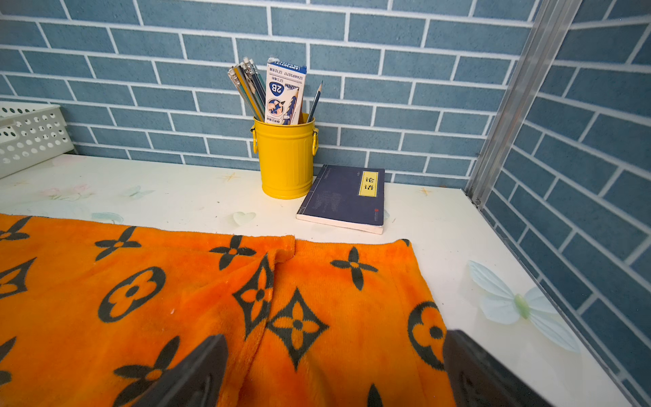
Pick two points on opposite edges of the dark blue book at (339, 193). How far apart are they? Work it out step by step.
Real span ~ 12.8 cm
Endpoints: (310, 188), (383, 201)
Apparent span = sqrt((383 - 310)**2 + (201 - 188)**2) = 74 px
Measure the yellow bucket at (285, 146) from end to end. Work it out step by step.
Real span ~ 11.4 cm
Endpoints: (284, 125), (285, 199)
Apparent span = sqrt((285 - 284)**2 + (199 - 125)**2) = 74 px
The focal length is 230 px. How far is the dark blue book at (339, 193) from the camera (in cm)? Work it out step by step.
Distance = focal length * real span / apparent span = 230 * 12.8 / 74 = 39.8 cm
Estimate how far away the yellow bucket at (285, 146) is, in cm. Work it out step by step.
Distance = focal length * real span / apparent span = 230 * 11.4 / 74 = 35.4 cm
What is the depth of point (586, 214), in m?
0.289
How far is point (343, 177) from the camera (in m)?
0.448
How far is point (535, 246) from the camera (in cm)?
35.9
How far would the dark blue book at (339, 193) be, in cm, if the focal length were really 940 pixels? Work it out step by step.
Distance = focal length * real span / apparent span = 940 * 12.8 / 74 = 162.6 cm
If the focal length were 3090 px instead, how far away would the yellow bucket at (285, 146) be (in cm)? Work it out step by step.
Distance = focal length * real span / apparent span = 3090 * 11.4 / 74 = 476.0 cm
